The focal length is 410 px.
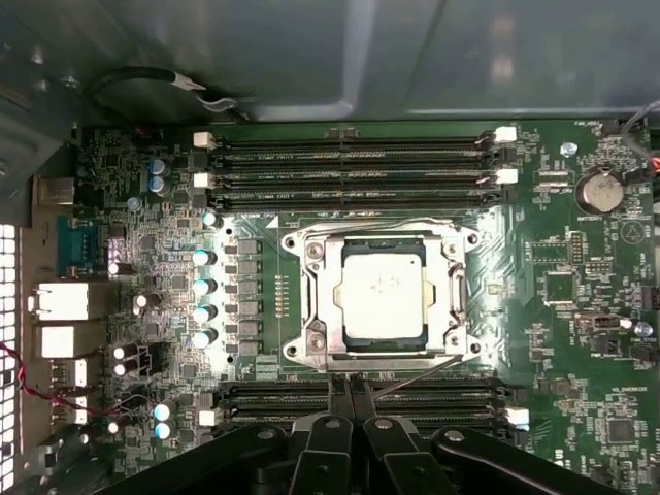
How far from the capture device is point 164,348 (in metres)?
0.214

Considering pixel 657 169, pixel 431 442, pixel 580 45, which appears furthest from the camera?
pixel 657 169

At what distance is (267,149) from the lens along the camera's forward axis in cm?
21.4

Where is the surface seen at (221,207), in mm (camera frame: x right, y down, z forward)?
(-53, -24, 204)

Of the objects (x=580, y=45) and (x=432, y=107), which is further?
(x=432, y=107)

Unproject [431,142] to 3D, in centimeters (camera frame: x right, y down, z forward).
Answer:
(5.4, -5.9, 21.3)

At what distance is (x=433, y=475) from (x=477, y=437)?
0.030m

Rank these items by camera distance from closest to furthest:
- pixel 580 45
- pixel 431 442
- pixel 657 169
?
pixel 431 442, pixel 580 45, pixel 657 169

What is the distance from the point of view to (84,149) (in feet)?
0.714

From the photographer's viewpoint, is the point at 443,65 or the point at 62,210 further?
the point at 62,210

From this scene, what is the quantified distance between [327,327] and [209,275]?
67 millimetres

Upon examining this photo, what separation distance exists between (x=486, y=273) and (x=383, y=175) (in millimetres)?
74

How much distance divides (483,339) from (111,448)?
20.3cm

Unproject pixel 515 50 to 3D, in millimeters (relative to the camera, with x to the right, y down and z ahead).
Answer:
(70, -77, 151)

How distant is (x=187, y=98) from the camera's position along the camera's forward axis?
0.625ft

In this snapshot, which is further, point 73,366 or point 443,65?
point 73,366

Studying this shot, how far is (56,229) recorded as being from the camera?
20.2 centimetres

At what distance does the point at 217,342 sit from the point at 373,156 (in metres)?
0.128

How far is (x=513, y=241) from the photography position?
21.4cm

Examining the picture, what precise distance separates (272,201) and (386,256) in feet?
0.214

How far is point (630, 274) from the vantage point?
0.213 meters

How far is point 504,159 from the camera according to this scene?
0.646 ft

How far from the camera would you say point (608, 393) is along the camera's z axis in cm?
21.1
